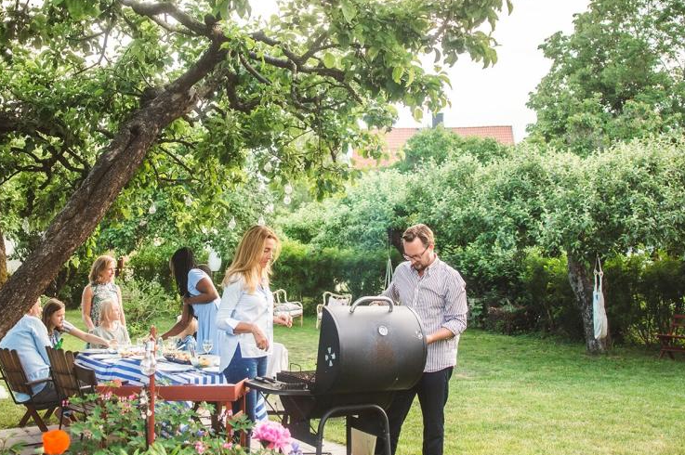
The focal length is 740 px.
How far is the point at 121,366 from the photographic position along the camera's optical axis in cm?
569

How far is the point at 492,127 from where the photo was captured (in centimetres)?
4876

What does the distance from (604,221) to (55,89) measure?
33.1 ft

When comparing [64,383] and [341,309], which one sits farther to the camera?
[64,383]

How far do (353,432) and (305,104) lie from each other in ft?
9.30

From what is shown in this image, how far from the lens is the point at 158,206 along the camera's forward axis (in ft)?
52.4

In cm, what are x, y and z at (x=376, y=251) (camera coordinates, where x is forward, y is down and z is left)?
(1933, 61, -85)

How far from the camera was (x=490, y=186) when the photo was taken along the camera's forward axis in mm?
15383

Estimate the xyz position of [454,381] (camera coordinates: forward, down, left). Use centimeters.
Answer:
(1089, 220, -158)

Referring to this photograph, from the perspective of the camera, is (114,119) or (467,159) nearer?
(114,119)

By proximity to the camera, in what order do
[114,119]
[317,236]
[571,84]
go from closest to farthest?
1. [114,119]
2. [317,236]
3. [571,84]

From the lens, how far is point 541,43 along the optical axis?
30.5 meters

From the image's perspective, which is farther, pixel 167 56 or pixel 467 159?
pixel 467 159

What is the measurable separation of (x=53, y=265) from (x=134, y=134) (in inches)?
42.7

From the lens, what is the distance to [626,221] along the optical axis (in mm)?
13020

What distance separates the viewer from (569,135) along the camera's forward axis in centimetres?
2847

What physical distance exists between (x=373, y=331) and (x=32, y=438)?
12.3 ft

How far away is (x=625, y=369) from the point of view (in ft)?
41.8

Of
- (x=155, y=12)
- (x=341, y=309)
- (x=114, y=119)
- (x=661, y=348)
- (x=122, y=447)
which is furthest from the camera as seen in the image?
(x=661, y=348)

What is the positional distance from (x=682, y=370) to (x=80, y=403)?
11.1m

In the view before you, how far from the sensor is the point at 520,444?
23.3 ft

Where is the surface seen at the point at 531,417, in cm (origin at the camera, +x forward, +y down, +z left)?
(848, 209, -205)

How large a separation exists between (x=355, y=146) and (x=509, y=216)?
8.27 meters
